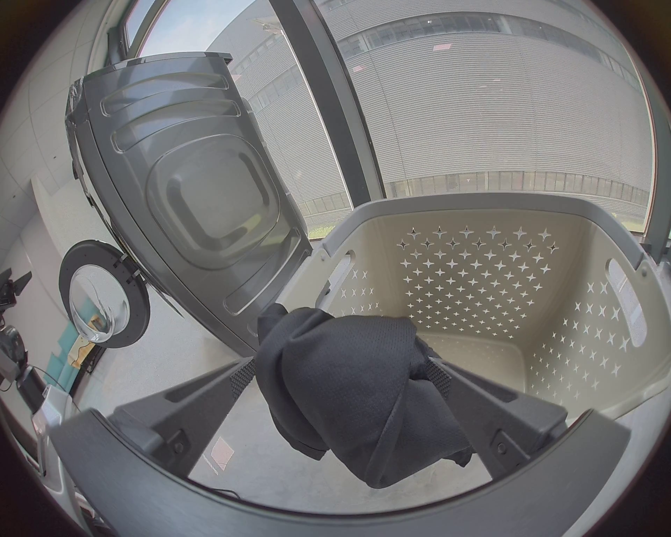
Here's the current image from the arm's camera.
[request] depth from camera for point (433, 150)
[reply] Looks like 467 millimetres.
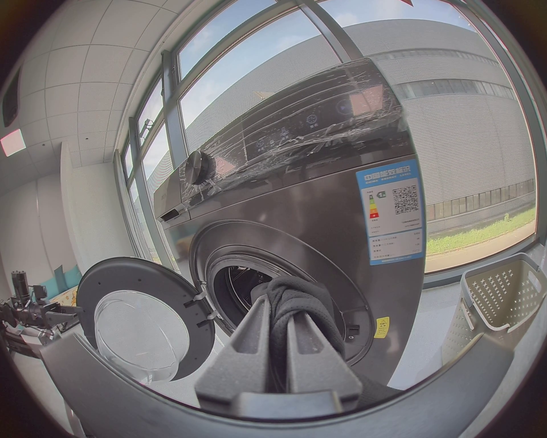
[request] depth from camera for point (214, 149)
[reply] Looks like 216 millimetres.
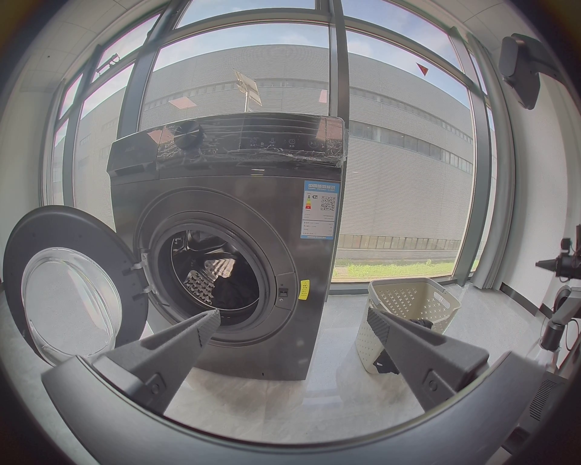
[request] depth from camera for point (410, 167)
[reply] Looks like 830 millimetres.
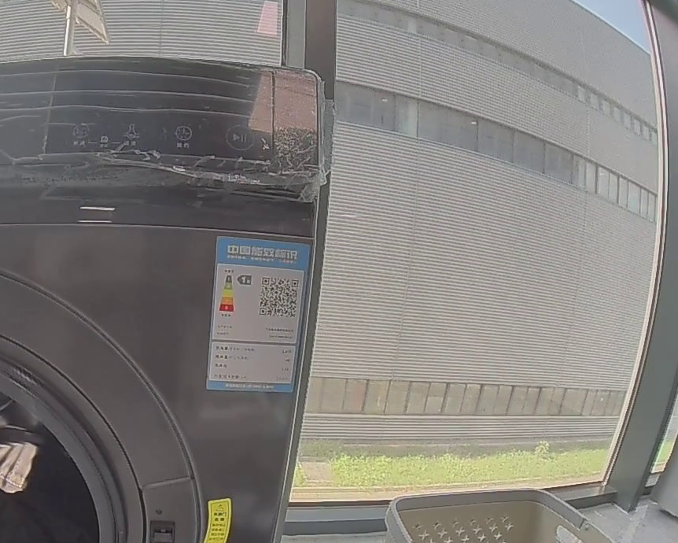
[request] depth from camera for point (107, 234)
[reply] Looks like 246 millimetres.
